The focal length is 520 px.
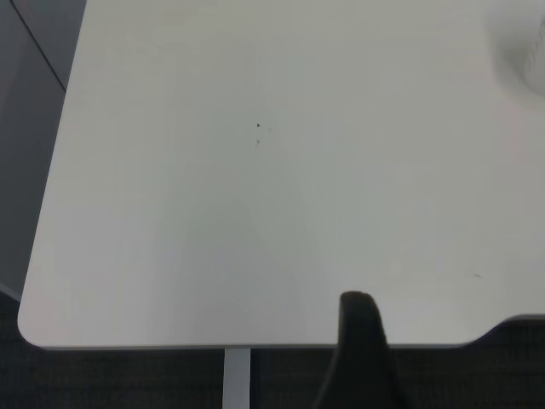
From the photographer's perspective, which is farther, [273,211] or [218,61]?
[218,61]

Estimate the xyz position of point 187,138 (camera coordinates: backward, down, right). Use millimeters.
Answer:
(-569, -79, -99)

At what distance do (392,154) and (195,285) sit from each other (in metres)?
0.244

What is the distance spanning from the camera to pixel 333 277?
492 mm

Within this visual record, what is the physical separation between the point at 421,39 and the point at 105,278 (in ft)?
1.445

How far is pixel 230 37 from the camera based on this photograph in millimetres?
629

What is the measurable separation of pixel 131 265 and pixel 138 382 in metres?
0.831

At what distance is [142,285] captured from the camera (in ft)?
1.632

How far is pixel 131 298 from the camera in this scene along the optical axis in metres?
0.492

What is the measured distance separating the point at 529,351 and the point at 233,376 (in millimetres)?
685

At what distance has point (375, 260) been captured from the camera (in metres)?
0.498

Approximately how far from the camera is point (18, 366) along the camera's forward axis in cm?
127.2

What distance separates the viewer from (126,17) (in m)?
0.651

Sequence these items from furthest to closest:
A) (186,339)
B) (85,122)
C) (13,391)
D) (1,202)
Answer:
1. (13,391)
2. (1,202)
3. (85,122)
4. (186,339)

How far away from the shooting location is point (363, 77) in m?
0.595

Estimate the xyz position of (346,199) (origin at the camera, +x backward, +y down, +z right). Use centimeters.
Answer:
(-52.8, -1.1, 6.9)

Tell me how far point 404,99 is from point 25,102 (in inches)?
22.09

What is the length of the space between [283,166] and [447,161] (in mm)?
170

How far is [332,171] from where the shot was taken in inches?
21.36

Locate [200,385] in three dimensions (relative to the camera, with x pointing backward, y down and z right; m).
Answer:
(-1.226, 0.409, -0.182)

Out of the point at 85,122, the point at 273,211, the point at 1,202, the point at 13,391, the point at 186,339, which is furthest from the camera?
the point at 13,391

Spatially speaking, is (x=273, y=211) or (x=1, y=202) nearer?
(x=273, y=211)

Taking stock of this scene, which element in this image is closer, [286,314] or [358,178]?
[286,314]
